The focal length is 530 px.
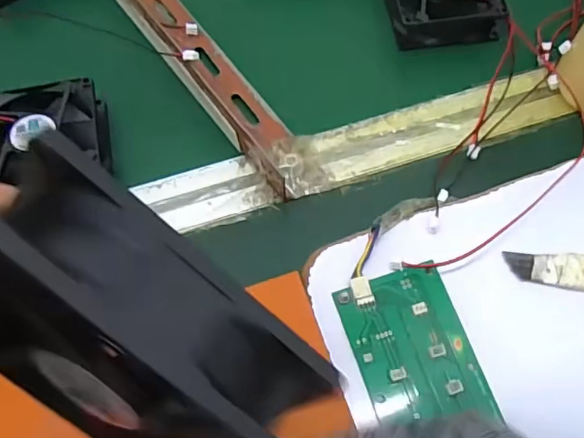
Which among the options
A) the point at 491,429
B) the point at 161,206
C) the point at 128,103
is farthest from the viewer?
the point at 128,103

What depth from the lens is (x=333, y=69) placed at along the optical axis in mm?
486

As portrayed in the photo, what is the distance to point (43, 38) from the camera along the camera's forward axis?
455mm

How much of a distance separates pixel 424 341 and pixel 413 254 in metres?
0.054

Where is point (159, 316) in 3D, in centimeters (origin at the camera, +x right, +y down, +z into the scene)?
(-2.4, 1.9, 10.1)

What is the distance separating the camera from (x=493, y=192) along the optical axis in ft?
1.110

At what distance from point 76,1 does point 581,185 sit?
1.330ft

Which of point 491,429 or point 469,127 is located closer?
point 491,429

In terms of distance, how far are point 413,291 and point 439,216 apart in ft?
0.177

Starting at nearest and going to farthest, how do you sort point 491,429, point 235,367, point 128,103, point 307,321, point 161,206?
1. point 235,367
2. point 491,429
3. point 307,321
4. point 161,206
5. point 128,103

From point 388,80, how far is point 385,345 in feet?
0.914

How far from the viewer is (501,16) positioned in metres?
0.414

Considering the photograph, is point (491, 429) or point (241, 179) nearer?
point (491, 429)

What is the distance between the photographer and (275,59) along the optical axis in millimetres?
472

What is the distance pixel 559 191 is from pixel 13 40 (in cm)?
41.5

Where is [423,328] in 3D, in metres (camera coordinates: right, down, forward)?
(0.077, 0.065, 0.298)

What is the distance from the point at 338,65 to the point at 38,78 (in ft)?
0.784

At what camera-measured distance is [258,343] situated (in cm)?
11.1

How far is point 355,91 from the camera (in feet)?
1.618

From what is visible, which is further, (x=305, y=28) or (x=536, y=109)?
(x=305, y=28)

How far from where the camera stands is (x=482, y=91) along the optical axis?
15.48 inches

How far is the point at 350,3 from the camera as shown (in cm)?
47.4

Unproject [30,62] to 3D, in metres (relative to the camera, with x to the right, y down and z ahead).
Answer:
(-0.196, -0.114, 0.445)
